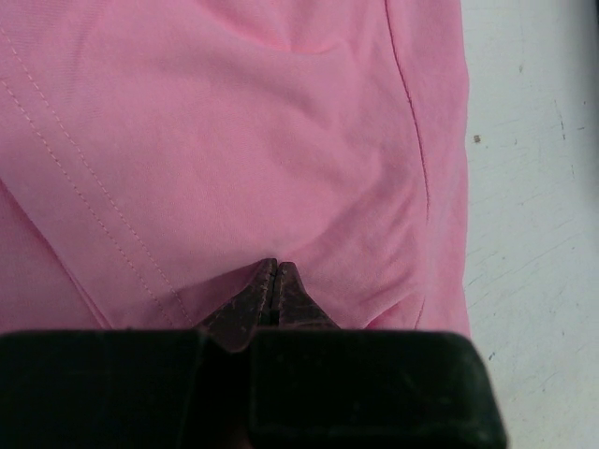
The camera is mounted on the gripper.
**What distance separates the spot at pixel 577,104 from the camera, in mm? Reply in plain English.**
The z-distance from the camera to the spot at pixel 577,104 is 289 millimetres.

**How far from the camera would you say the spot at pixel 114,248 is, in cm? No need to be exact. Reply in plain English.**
The spot at pixel 114,248 has a depth from the camera of 13 centimetres.

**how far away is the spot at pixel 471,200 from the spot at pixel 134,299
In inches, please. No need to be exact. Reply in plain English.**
The Euclidean distance from the spot at pixel 134,299 to the spot at pixel 471,200 measures 8 inches.

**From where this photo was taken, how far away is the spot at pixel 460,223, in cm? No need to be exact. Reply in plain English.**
The spot at pixel 460,223 has a depth from the camera of 22 centimetres.

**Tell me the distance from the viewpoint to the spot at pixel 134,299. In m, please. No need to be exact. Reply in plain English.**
Measured from the camera, the spot at pixel 134,299 is 0.13 metres away.

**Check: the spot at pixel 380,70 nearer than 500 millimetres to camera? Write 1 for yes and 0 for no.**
1

